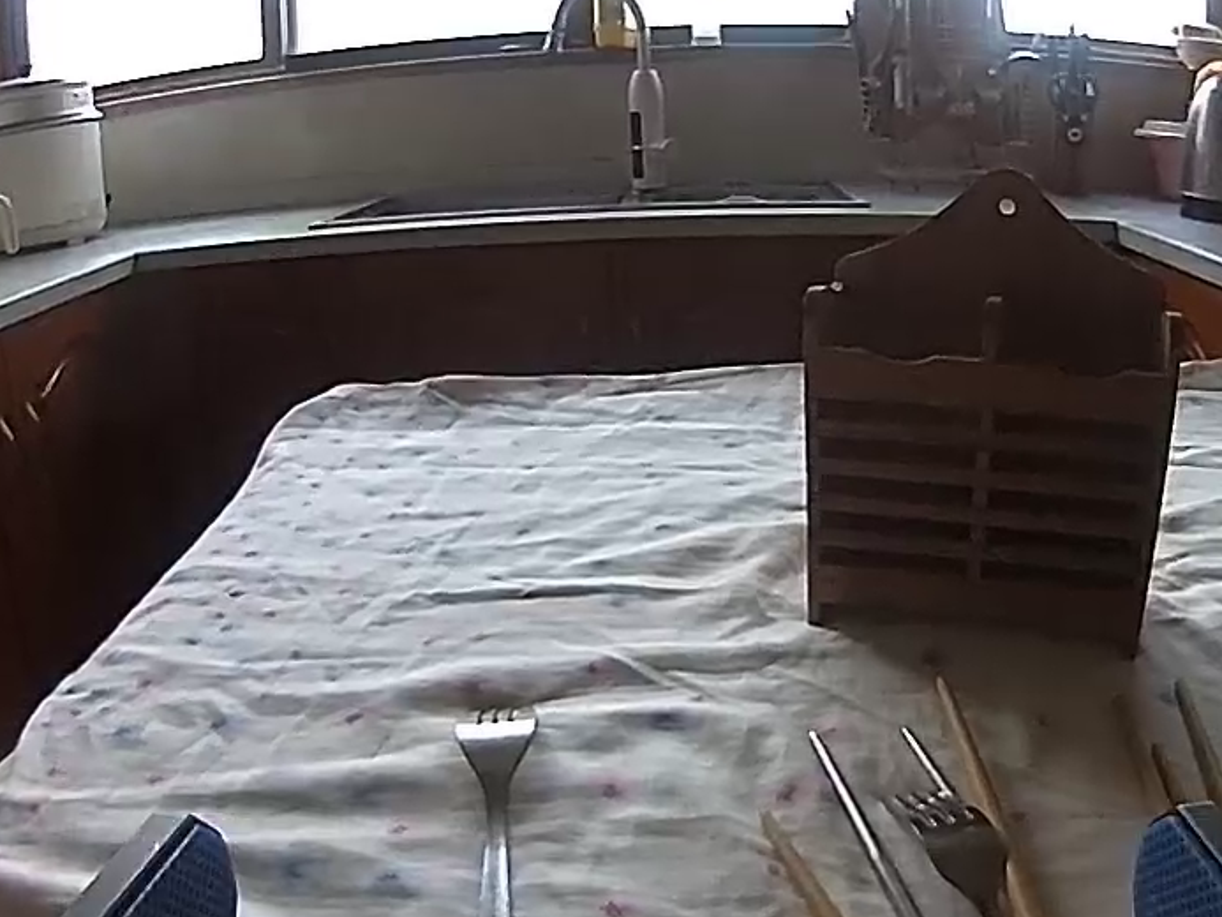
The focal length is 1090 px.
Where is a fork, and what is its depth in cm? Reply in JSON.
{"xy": [499, 734], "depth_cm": 35.7}
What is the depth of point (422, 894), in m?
0.296
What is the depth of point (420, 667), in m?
0.421
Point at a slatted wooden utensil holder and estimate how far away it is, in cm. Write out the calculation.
Location: (990, 360)
Opposite edges: (806, 388), (1172, 419)
Size in pixels = √((1172 − 806)² + (419 − 388)²) = 367 px
Physical size ≈ 14.3 cm
Depth = focal length × physical size ÷ size in pixels = 1090 × 14.3 ÷ 367 = 42.5 cm
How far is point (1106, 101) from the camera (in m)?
1.792
